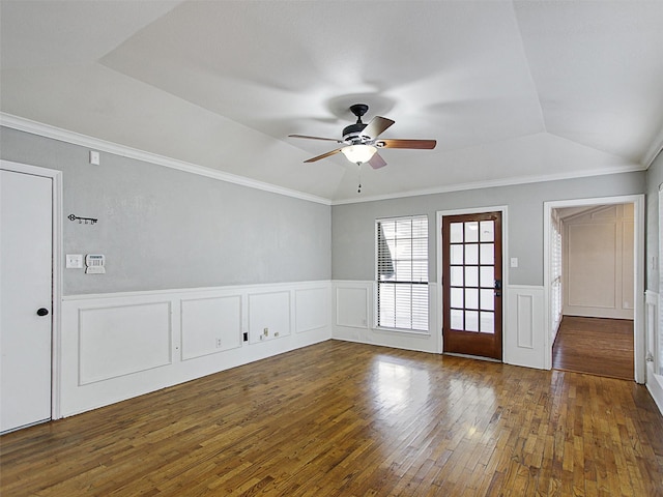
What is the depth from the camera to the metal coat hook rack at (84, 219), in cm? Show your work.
Opposite edges: (67, 217), (97, 222)
True size parallel to the image plane: about 28.7 cm
Size in pixels = sqrt((97 - 67)^2 + (222 - 217)^2) = 30 px
Focal length: about 370 px
Distance from the camera = focal length * true size / size in pixels = 370 * 28.7 / 30 = 354.0 cm
